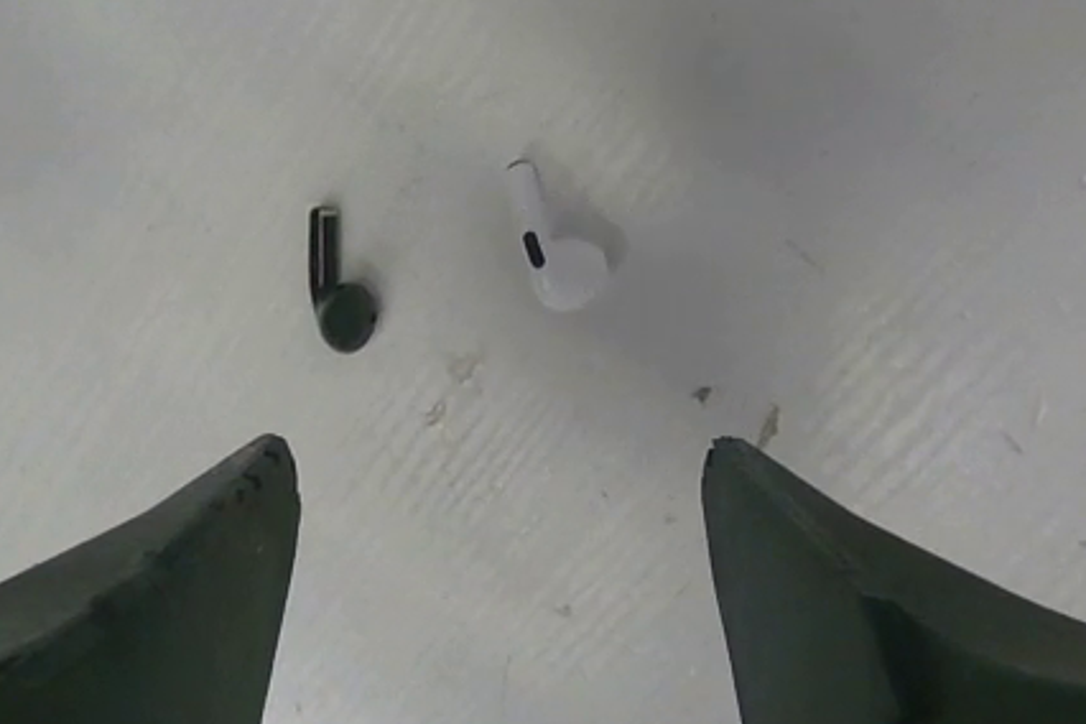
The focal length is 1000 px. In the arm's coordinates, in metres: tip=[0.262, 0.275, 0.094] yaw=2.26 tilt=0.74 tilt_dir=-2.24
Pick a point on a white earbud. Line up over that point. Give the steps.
White earbud: pixel (567, 268)
Going straight down, the gripper lands at: (568, 368)
Error right in the picture ≈ -0.001 m
Error up in the picture ≈ 0.023 m
Picture right, in the arm's axes = (cos(yaw), sin(yaw)) = (cos(2.26), sin(2.26)) = (-0.636, 0.772)
Picture up, in the arm's axes = (-sin(yaw), cos(yaw)) = (-0.772, -0.636)
Move = error right * picture right + error up * picture up = -0.001 * (-0.636, 0.772) + 0.023 * (-0.772, -0.636) = (-0.017, -0.015) m
Goal = tip + move = (0.262, 0.275) + (-0.017, -0.015) = (0.245, 0.260) m
Distance to move = sqrt((-0.017)^2 + (-0.015)^2) = 0.023 m
Lined up already (within 0.02 m)? 0.023 >= 0.02, so no
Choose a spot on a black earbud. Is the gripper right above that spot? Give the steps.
Black earbud: pixel (345, 307)
Going straight down, the gripper lands at: (568, 368)
Error right in the picture ≈ -0.050 m
Error up in the picture ≈ 0.014 m
Picture right, in the arm's axes = (cos(yaw), sin(yaw)) = (cos(2.26), sin(2.26)) = (-0.636, 0.772)
Picture up, in the arm's axes = (-sin(yaw), cos(yaw)) = (-0.772, -0.636)
Move = error right * picture right + error up * picture up = -0.050 * (-0.636, 0.772) + 0.014 * (-0.772, -0.636) = (0.021, -0.048) m
Goal = tip + move = (0.262, 0.275) + (0.021, -0.048) = (0.283, 0.227) m
Distance to move = sqrt(0.021^2 + (-0.048)^2) = 0.052 m
Lined up (within 0.02 m)? 0.052 >= 0.02, so no
